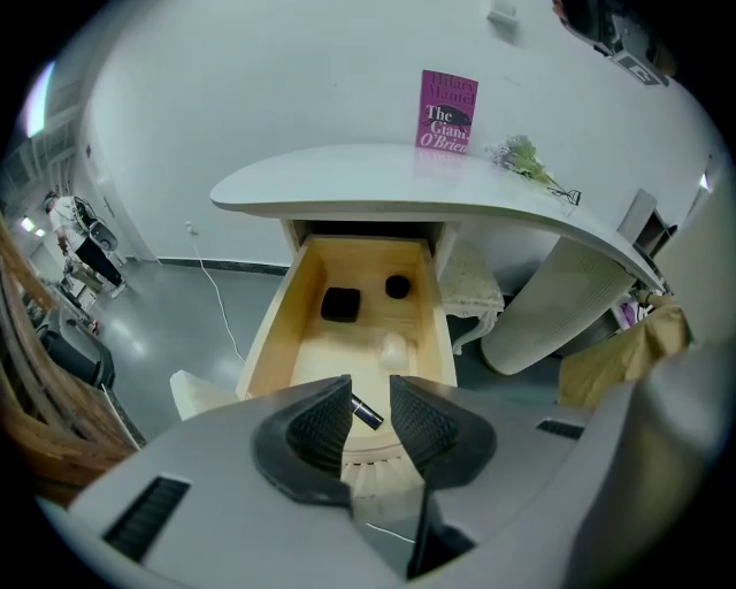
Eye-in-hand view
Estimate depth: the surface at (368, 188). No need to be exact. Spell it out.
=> Twelve centimetres.
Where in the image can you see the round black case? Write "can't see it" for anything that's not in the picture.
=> (399, 287)
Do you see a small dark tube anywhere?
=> Yes.
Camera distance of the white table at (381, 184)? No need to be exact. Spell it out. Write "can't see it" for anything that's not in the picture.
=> Thirteen centimetres.
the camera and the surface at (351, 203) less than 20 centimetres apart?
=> Yes.
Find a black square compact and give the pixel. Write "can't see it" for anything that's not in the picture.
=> (340, 303)
